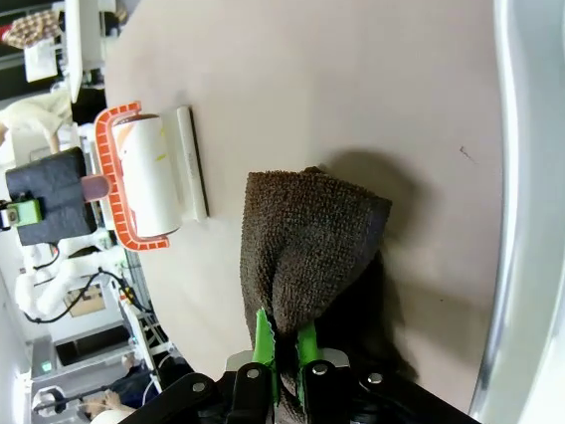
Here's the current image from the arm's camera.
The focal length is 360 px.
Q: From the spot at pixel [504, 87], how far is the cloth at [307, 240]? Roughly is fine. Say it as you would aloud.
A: Eight centimetres.
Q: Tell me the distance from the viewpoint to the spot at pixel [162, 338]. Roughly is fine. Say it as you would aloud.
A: Two hundred nineteen centimetres.
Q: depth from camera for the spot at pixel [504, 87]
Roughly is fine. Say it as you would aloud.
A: Eight centimetres.
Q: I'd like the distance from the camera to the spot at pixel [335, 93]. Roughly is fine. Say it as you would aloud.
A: Seventeen centimetres.
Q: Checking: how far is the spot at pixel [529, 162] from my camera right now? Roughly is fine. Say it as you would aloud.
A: Eight centimetres.
